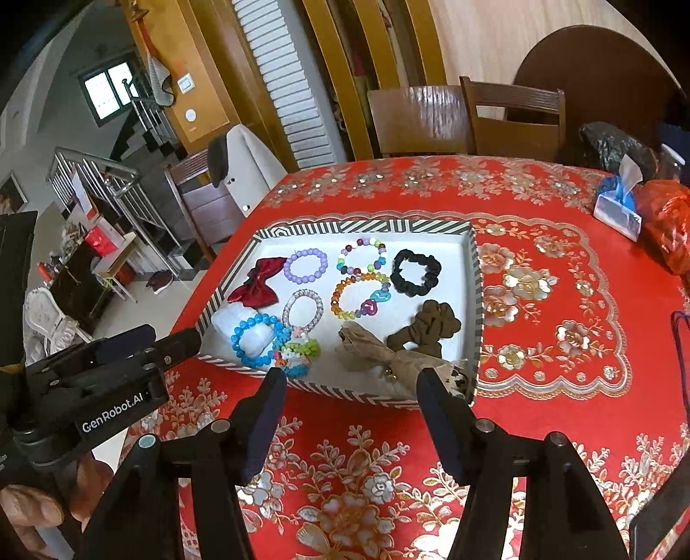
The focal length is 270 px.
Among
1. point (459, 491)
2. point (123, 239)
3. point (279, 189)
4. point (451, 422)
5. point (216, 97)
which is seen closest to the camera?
point (451, 422)

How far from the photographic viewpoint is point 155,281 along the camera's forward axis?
1.994m

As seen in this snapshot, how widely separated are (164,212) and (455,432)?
7.870 feet

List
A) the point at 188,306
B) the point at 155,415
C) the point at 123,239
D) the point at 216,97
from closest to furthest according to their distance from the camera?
1. the point at 155,415
2. the point at 188,306
3. the point at 216,97
4. the point at 123,239

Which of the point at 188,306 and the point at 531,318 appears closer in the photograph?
the point at 531,318

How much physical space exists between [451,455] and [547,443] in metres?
0.035

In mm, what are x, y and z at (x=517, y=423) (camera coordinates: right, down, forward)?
(147, 102, 180)

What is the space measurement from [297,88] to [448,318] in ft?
3.469

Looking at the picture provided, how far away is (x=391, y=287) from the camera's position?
0.999ft

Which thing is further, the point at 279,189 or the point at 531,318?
the point at 279,189

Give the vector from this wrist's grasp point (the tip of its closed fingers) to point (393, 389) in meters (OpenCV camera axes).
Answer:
(0.040, 0.039, 0.102)

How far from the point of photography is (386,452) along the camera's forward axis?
0.655 feet

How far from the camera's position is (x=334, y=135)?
1.009 m

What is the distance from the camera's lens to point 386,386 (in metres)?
0.235

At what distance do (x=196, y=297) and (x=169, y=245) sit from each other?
6.676 feet

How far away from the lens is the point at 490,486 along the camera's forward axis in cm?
5.1

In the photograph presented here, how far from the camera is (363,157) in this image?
39.19 inches

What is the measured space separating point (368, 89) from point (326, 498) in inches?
47.94

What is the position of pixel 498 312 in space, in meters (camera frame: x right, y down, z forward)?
(0.160, 0.007, 0.251)

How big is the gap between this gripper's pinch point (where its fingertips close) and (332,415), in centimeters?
12.3

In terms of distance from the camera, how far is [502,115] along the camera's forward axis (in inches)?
29.04

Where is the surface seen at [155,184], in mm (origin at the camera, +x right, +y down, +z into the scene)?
(-1905, -1202, 1916)

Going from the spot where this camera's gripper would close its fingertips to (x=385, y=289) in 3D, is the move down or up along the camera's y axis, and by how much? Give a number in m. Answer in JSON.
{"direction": "up", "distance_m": 0.055}

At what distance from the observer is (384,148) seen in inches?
34.63

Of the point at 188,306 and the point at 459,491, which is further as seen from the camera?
the point at 188,306

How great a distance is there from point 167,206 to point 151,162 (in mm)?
1352

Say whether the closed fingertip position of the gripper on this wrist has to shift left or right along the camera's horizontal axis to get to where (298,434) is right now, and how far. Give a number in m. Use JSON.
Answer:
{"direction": "left", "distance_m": 0.047}
